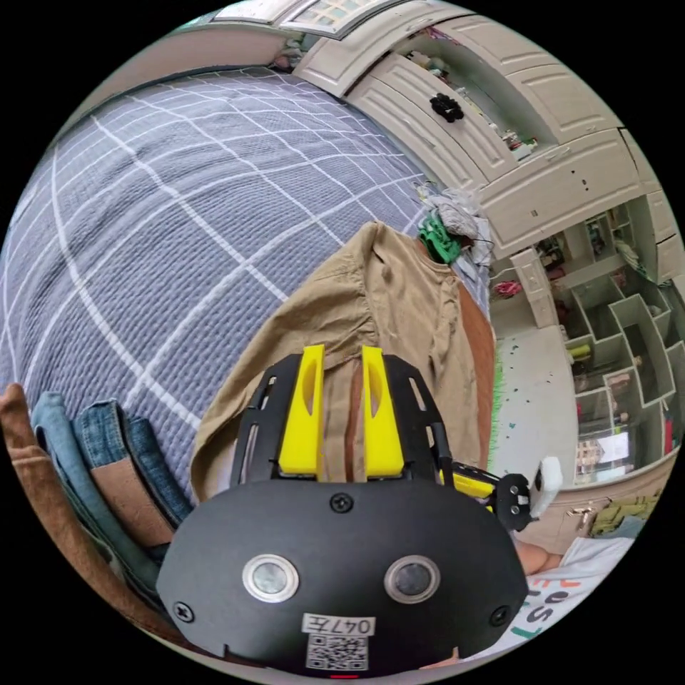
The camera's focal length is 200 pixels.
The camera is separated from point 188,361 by 28.7cm.
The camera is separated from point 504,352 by 225.7cm.
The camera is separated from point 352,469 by 39.2cm.
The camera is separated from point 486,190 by 121.0cm.
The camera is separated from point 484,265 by 149.0cm.
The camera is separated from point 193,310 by 30.8cm.
